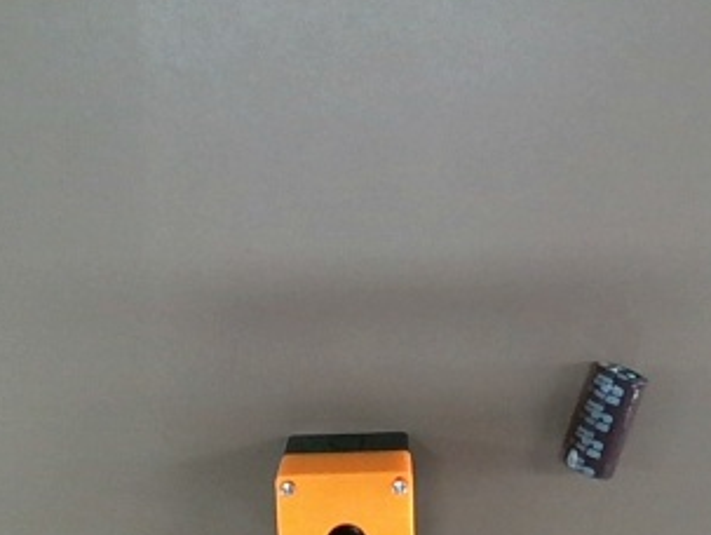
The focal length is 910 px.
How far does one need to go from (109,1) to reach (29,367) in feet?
0.688

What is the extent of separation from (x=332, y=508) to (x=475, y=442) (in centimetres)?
10.0

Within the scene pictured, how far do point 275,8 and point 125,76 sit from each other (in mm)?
89

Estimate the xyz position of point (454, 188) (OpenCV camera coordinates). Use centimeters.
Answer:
(5.5, -4.4, 50.5)

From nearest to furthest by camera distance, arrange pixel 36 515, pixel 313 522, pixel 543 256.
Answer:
pixel 313 522 → pixel 543 256 → pixel 36 515

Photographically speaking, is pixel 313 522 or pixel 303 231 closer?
pixel 313 522

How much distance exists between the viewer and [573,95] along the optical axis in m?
0.495

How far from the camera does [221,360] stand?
1.721 feet

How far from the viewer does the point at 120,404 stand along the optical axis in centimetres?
53.1

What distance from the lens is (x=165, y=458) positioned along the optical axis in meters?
0.535

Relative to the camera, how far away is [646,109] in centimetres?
49.5

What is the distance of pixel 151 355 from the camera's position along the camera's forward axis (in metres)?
0.525

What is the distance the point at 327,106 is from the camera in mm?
499

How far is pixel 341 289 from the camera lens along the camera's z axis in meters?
0.516

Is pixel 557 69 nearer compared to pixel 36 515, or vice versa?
pixel 557 69

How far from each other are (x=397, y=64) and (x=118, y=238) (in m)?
0.182

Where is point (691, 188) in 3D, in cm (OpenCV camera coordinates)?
(18.9, -4.4, 50.2)

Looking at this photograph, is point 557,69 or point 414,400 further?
point 414,400

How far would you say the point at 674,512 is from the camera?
1.750ft

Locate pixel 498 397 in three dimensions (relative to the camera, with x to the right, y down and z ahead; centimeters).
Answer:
(8.4, 7.6, 52.4)

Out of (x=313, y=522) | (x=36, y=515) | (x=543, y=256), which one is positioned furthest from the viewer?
(x=36, y=515)

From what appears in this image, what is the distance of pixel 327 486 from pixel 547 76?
9.88 inches

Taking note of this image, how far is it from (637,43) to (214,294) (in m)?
0.272
